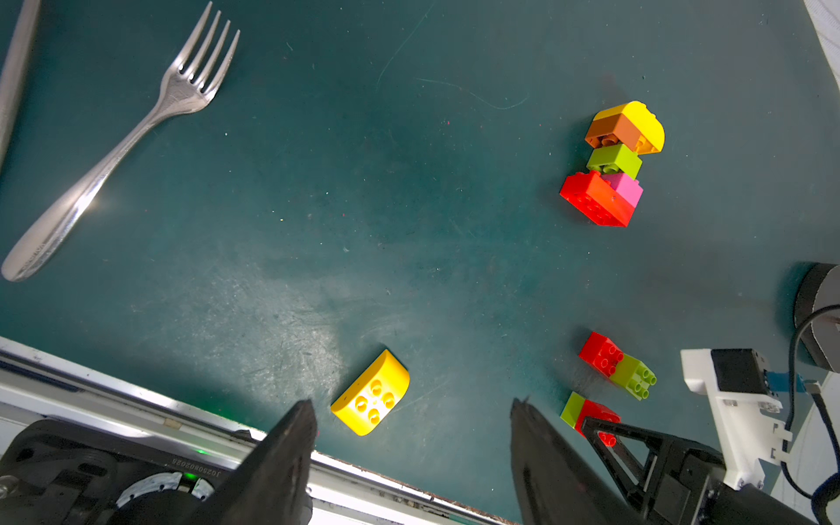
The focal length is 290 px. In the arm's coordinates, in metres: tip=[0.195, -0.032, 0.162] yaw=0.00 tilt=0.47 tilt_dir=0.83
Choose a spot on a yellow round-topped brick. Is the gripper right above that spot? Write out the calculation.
Yellow round-topped brick: at (377, 390)
Going straight down, the gripper lands at: (355, 297)
Error right in the image ≈ 0.013 m
Error up in the image ≈ -0.068 m
Image right, in the arm's axes = (cos(yaw), sin(yaw)) = (cos(0.00), sin(0.00)) = (1.000, 0.000)
Image up, in the arm's axes = (-sin(yaw), cos(yaw)) = (0.000, 1.000)
Move = error right × image right + error up × image up = 0.013 × (1.000, 0.000) + (-0.068) × (0.000, 1.000) = (0.013, -0.068) m
Target = tip + move = (0.195, -0.032) + (0.013, -0.068) = (0.208, -0.100) m
Distance to move = √(0.013² + (-0.068)²) = 0.069 m
Lined up (within 0.02 m)? 0.069 ≥ 0.02, so no
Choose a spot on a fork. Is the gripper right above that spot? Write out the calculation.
Fork: at (188, 93)
Going straight down, the gripper lands at: (355, 297)
Error right in the image ≈ -0.101 m
Error up in the image ≈ 0.134 m
Image right, in the arm's axes = (cos(yaw), sin(yaw)) = (cos(0.00), sin(0.00)) = (1.000, 0.000)
Image up, in the arm's axes = (-sin(yaw), cos(yaw)) = (0.000, 1.000)
Move = error right × image right + error up × image up = -0.101 × (1.000, 0.000) + 0.134 × (0.000, 1.000) = (-0.101, 0.134) m
Target = tip + move = (0.195, -0.032) + (-0.101, 0.134) = (0.094, 0.102) m
Distance to move = √((-0.101)² + 0.134²) = 0.168 m
Lined up (within 0.02 m)? 0.168 ≥ 0.02, so no
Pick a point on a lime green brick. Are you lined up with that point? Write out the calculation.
Lime green brick: at (634, 376)
Going straight down, the gripper lands at: (355, 297)
Error right in the image ≈ 0.274 m
Error up in the image ≈ -0.093 m
Image right, in the arm's axes = (cos(yaw), sin(yaw)) = (cos(0.00), sin(0.00)) = (1.000, 0.000)
Image up, in the arm's axes = (-sin(yaw), cos(yaw)) = (0.000, 1.000)
Move = error right × image right + error up × image up = 0.274 × (1.000, 0.000) + (-0.093) × (0.000, 1.000) = (0.274, -0.093) m
Target = tip + move = (0.195, -0.032) + (0.274, -0.093) = (0.469, -0.125) m
Distance to move = √(0.274² + (-0.093)²) = 0.289 m
Lined up (within 0.02 m)? 0.289 ≥ 0.02, so no
